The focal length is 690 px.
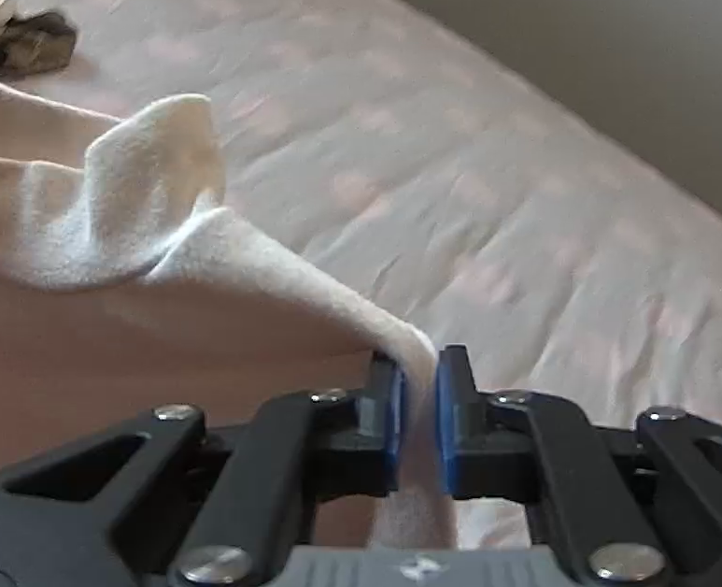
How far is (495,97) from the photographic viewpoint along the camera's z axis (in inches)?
45.50

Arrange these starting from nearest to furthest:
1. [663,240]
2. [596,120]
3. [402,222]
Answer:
[402,222] < [663,240] < [596,120]

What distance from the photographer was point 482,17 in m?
2.01

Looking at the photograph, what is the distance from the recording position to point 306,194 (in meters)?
0.71

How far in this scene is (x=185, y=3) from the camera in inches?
36.14

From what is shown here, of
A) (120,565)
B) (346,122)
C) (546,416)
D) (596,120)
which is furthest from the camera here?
(596,120)

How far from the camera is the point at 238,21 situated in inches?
37.01

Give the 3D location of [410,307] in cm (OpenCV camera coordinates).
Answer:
(4.6, 1.3, 64.7)

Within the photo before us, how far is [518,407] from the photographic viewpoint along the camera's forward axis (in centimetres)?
9.7

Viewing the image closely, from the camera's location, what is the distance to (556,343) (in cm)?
70.0

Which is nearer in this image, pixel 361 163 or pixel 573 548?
pixel 573 548

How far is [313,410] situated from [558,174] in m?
1.00

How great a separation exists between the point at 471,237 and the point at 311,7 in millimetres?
563

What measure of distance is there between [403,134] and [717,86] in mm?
1346

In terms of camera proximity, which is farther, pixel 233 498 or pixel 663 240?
pixel 663 240

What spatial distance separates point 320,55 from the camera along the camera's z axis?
38.26 inches

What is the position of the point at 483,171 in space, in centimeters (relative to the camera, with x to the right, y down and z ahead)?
(16.4, -16.2, 91.7)

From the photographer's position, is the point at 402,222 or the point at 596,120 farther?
the point at 596,120

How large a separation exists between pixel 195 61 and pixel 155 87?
10.0 cm

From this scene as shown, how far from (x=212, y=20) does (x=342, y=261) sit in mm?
469

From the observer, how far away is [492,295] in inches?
28.23

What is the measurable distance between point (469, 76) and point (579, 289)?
1.759ft

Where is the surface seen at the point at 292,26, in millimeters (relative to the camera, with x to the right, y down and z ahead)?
(-109, -401, 1005)
